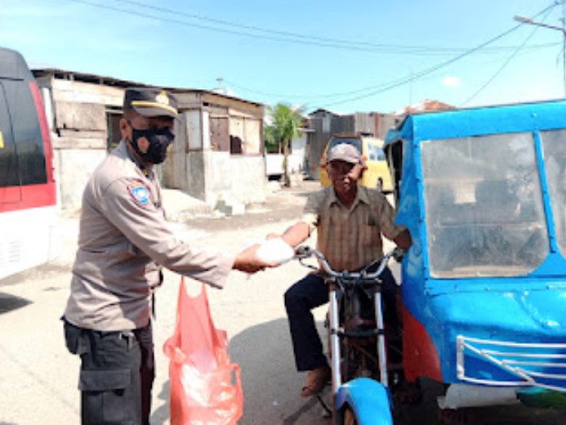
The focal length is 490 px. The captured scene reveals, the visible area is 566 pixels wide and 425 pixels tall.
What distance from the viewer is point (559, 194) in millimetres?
2622

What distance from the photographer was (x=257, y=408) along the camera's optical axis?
352 cm

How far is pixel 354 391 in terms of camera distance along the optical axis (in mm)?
2387

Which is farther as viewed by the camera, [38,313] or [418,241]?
[38,313]

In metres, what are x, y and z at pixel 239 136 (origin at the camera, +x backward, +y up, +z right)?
(-19.36, 2.97, -1.70)

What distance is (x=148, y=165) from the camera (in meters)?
2.38

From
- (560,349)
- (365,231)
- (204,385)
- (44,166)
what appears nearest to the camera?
(560,349)

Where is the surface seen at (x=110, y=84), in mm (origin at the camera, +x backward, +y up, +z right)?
(-13836, 3590, -4840)

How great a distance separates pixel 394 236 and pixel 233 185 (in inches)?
580

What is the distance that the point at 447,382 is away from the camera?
2.27 metres

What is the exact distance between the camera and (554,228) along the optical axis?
257 cm

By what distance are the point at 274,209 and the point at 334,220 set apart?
12.7 meters

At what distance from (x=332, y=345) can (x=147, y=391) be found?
1.03 m

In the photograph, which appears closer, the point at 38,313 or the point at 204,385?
the point at 204,385

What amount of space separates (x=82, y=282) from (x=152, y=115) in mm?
811

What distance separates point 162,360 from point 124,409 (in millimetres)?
2310

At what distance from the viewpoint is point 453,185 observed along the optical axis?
2736mm

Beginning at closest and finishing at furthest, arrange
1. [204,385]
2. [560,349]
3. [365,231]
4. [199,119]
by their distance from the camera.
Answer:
[560,349] < [204,385] < [365,231] < [199,119]

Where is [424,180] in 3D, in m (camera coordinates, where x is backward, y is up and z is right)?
(-2.76, 0.18, 0.79)

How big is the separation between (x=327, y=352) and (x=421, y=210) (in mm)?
1648

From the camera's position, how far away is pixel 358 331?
2.77m

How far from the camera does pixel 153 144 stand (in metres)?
2.29

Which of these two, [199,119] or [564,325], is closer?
[564,325]
